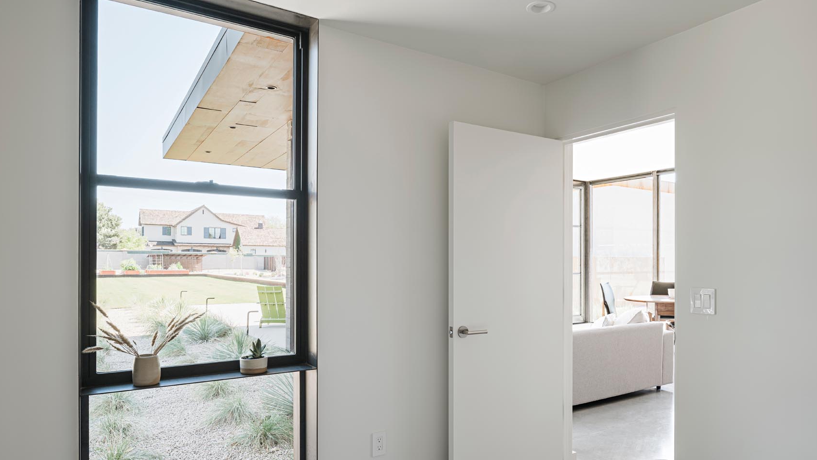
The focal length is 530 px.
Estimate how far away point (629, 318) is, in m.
5.105
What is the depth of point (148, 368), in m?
2.117
